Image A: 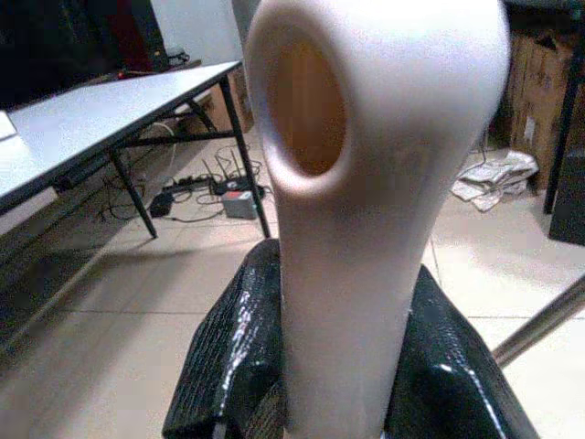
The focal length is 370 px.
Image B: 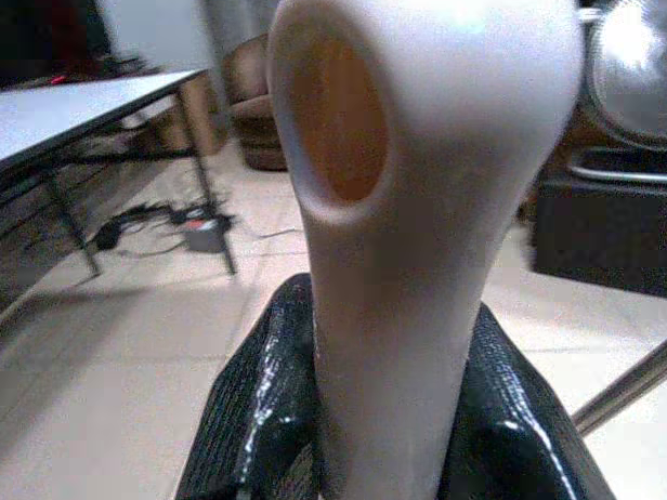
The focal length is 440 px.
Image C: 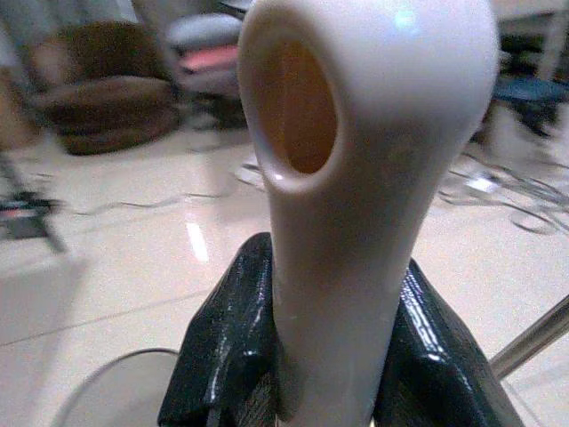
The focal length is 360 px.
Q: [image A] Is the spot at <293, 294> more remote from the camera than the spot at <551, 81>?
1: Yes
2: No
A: 2: No
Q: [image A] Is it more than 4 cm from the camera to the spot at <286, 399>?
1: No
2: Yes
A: 2: Yes
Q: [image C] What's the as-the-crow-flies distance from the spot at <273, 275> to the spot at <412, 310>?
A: 2.5 cm
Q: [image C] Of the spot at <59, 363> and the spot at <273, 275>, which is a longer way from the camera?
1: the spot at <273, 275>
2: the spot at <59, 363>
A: 2: the spot at <59, 363>
